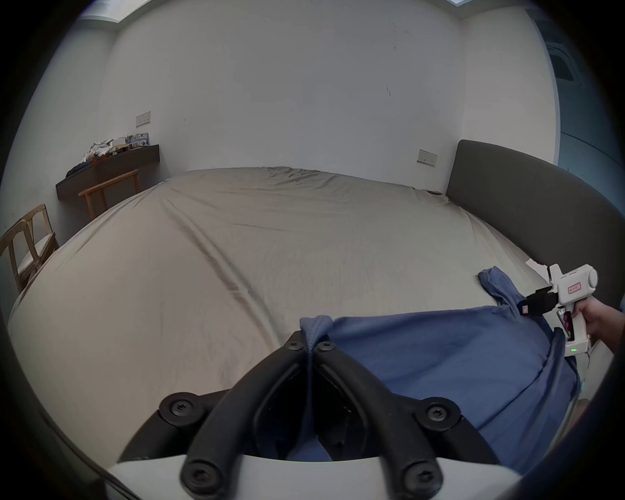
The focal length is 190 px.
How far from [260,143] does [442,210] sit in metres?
1.146

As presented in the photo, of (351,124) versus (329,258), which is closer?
(329,258)

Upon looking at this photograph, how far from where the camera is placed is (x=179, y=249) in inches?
11.97

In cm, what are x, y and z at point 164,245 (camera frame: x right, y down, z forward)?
(-31.1, -1.1, 31.0)

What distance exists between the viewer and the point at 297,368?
73 mm

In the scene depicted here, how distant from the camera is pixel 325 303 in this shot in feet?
0.803

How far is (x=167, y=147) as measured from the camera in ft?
3.130

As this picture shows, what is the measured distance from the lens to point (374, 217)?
539 mm

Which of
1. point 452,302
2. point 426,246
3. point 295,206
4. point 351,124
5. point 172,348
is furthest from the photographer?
point 351,124

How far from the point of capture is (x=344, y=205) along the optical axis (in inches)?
23.85

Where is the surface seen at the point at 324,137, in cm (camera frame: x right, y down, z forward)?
(7.3, -72.2, 104.2)

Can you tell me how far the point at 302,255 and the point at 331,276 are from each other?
0.239 ft

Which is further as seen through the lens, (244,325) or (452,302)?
(452,302)

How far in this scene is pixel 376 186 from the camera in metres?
0.991

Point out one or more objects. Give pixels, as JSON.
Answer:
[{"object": "blue short-sleeved shirt", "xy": [457, 359]}]

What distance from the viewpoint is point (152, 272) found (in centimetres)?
24.1

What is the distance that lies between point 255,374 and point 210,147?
4.565 feet

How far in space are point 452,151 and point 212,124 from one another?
5.795 ft
